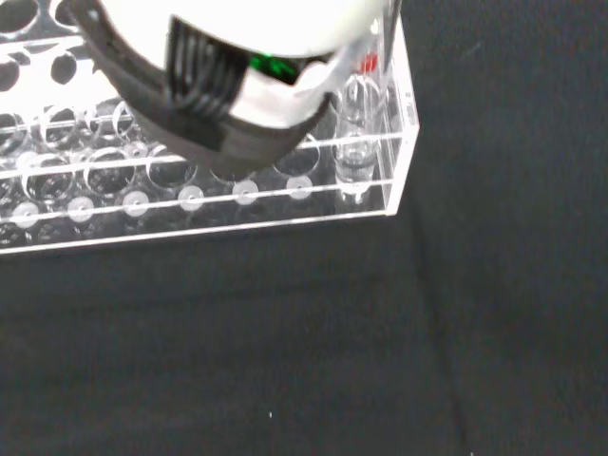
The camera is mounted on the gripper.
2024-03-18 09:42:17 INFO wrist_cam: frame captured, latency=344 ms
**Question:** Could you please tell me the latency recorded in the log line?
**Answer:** The recorded latency is 344 ms.

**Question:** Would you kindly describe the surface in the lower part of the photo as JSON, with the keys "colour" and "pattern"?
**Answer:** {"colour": "black", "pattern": "plain"}

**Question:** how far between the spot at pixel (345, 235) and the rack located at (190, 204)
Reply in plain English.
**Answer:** Measured point to point, the spot at pixel (345, 235) and the rack located at (190, 204) are 0.070 m apart.

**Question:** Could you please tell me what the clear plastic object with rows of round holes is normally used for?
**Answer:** Holding test tubes upright

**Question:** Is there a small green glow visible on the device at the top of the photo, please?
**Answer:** Yes, there is.

